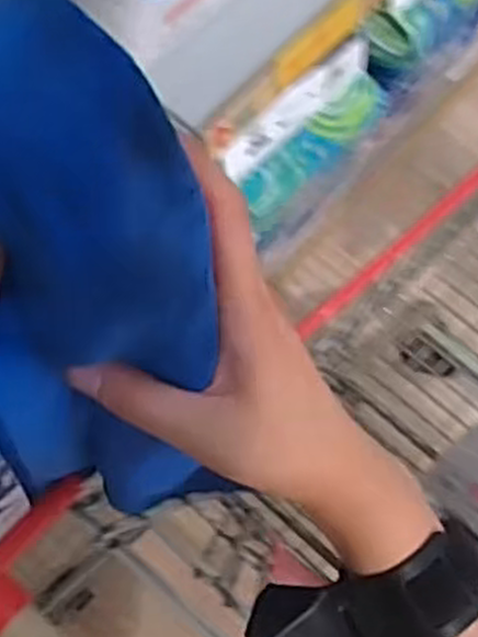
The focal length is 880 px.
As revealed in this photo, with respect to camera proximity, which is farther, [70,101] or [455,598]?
[455,598]

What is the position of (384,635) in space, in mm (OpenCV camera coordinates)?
(56, 124, 346)

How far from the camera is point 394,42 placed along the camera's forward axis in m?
1.162

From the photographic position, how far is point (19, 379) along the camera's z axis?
11.45 inches

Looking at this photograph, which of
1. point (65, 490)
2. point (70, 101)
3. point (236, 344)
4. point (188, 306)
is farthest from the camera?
point (65, 490)

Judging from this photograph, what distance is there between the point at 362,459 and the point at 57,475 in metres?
0.184

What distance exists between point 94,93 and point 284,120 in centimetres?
89.9

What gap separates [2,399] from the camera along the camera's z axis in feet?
0.953

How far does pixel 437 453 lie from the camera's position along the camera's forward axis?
3.379 ft

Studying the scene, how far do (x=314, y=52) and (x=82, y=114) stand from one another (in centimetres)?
83.3

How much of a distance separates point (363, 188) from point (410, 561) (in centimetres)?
125.6

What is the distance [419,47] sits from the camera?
3.853 feet

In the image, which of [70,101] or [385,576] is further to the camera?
[385,576]

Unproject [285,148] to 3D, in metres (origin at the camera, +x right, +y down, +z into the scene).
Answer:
(0.055, -0.212, 1.128)

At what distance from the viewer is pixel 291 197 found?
1.136 metres

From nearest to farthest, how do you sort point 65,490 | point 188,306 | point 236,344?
point 188,306 → point 236,344 → point 65,490

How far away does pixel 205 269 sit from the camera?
0.959 ft

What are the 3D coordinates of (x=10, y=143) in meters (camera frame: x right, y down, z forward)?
(-0.059, -0.045, 0.223)

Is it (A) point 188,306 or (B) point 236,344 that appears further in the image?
(B) point 236,344

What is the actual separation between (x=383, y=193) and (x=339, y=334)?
1.865 feet

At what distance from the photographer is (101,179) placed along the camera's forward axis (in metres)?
0.240

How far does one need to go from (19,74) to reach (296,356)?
6.29 inches

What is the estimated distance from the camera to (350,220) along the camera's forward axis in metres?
1.547
